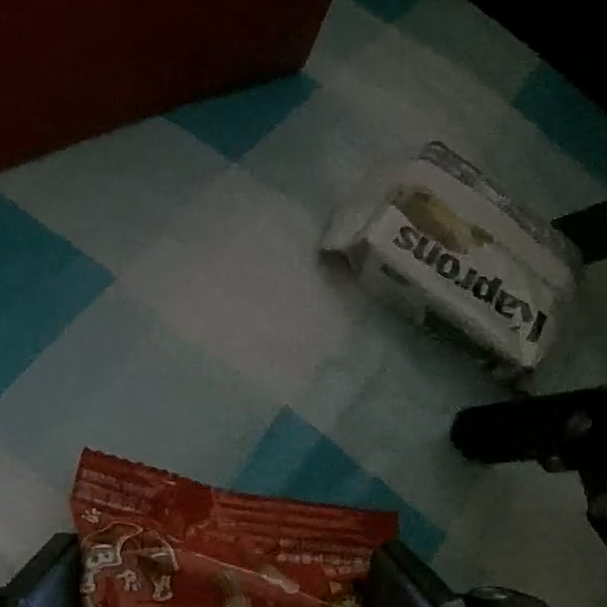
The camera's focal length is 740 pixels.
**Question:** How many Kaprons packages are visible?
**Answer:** Just one

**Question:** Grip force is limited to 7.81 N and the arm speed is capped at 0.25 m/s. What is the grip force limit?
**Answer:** 7.81 N

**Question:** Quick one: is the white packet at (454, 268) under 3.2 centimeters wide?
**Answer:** No

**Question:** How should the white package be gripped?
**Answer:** Gently, by its sides

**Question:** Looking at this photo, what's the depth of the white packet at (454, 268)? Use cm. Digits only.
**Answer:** 20.0

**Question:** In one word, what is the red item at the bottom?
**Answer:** Packet

